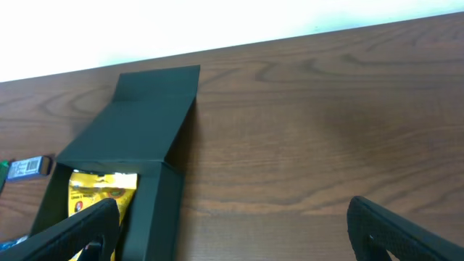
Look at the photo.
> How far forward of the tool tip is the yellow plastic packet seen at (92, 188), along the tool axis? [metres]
About 0.249 metres.
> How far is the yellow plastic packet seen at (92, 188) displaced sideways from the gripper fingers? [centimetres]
23.7 centimetres left.
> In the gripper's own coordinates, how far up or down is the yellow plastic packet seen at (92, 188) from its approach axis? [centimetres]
18.7 centimetres down.
